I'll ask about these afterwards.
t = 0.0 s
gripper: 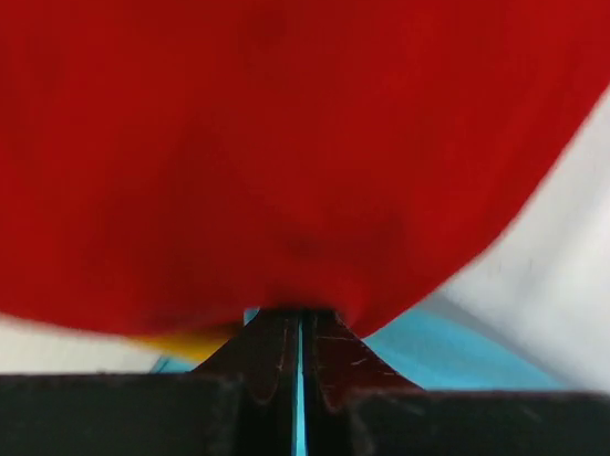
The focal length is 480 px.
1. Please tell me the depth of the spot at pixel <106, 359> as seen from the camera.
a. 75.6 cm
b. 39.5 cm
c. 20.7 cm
c. 20.7 cm
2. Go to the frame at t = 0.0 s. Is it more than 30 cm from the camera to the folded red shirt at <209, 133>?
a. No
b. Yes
a. No
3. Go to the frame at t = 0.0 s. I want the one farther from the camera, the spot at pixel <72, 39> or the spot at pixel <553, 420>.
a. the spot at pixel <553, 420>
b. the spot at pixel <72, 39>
b. the spot at pixel <72, 39>
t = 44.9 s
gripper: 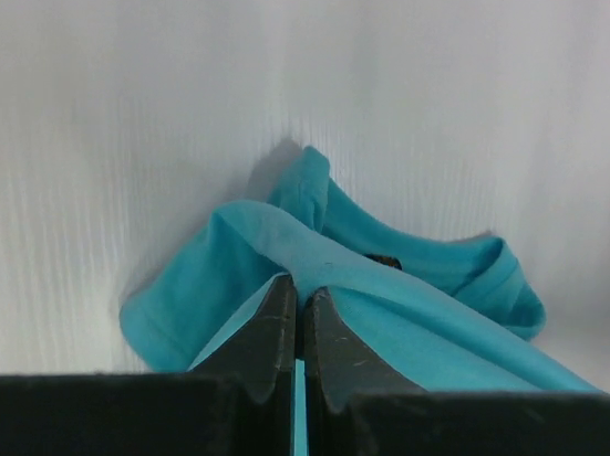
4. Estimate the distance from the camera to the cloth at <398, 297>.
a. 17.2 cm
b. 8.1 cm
a. 17.2 cm
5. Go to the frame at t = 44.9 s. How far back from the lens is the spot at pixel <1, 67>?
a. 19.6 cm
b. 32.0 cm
a. 19.6 cm
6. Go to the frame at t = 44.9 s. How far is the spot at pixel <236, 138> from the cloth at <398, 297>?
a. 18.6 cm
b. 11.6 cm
b. 11.6 cm
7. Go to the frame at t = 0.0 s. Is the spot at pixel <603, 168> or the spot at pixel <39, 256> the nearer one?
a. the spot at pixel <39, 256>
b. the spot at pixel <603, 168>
a. the spot at pixel <39, 256>
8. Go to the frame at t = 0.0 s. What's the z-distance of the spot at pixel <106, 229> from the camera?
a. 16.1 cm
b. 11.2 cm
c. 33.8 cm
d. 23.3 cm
a. 16.1 cm
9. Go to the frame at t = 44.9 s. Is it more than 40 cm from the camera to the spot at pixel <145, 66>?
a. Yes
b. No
b. No
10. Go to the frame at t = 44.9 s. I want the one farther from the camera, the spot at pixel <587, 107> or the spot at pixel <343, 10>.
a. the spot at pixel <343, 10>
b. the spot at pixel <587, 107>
b. the spot at pixel <587, 107>
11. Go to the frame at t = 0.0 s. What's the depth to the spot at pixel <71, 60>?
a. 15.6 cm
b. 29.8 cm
a. 15.6 cm
